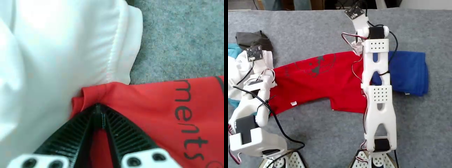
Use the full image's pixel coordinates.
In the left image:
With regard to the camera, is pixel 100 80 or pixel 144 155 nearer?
pixel 144 155

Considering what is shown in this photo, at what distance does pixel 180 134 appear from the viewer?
120 millimetres

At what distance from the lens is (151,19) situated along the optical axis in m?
0.156

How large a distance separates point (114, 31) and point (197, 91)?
0.082 m

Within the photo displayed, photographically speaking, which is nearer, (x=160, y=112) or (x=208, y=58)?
(x=160, y=112)

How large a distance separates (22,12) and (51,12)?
0.048ft

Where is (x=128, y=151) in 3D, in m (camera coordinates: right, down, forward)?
(0.010, 0.035, 0.082)

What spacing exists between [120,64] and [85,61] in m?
0.031

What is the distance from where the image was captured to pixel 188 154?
0.118 metres

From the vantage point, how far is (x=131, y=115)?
4.82 inches

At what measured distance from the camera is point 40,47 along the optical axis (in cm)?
8.1

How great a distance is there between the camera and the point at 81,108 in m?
0.117

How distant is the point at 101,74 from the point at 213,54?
10.7 cm

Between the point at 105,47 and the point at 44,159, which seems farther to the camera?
the point at 105,47

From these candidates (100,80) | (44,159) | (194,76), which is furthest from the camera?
(194,76)

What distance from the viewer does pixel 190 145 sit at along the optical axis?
0.118 metres

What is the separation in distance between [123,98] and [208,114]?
0.224ft

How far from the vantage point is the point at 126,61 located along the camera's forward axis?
0.123m

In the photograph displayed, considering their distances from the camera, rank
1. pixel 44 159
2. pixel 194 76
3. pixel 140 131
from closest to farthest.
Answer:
pixel 44 159 → pixel 140 131 → pixel 194 76

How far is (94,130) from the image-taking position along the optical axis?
121 mm

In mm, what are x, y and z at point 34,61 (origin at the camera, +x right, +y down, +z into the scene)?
(-36, -10, 79)

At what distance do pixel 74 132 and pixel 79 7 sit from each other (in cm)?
7.1

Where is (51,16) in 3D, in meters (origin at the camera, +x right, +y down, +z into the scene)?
(-0.029, -0.034, 0.083)
